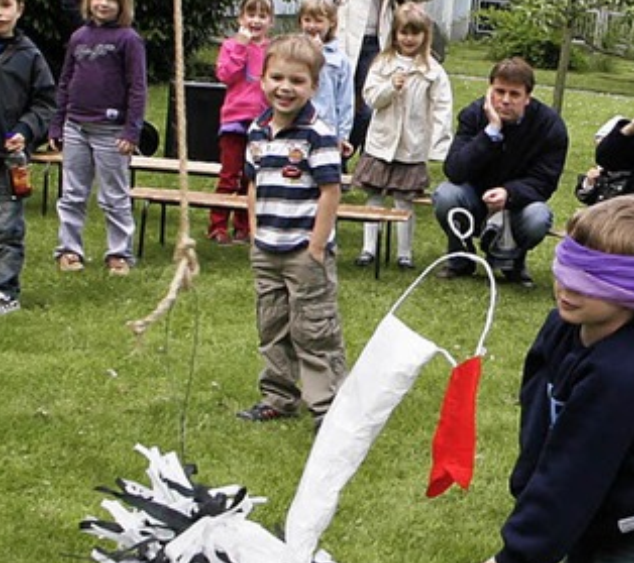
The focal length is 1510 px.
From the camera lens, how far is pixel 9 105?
763cm

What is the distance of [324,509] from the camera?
8.36 feet

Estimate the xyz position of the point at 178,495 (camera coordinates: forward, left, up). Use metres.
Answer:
(2.53, 0.23, -0.36)

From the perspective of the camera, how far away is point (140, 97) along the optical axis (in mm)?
8633

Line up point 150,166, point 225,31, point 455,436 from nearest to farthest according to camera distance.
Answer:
point 455,436 < point 150,166 < point 225,31

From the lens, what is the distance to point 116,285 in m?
8.40

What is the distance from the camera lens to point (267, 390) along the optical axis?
21.2ft

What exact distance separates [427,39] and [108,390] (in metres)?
4.05

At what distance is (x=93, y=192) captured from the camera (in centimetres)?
1115

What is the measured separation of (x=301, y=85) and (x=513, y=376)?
1.99 m

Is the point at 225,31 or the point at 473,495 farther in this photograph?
the point at 225,31

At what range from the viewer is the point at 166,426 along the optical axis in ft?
19.8

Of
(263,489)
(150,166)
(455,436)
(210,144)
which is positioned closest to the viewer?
(455,436)

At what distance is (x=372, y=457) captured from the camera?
19.7 ft

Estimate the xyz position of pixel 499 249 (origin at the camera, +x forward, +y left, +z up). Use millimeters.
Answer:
(9263, -1109, 194)

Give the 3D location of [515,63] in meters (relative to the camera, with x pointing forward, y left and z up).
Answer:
(8.88, -1.15, 1.26)

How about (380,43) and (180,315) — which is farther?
(380,43)

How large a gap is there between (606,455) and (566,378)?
8.8 inches

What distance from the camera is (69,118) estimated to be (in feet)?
28.6

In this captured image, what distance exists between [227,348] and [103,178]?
176 centimetres

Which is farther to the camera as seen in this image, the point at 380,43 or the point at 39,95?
the point at 380,43

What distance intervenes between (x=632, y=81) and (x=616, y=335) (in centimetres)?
2626

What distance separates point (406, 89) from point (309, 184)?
337cm
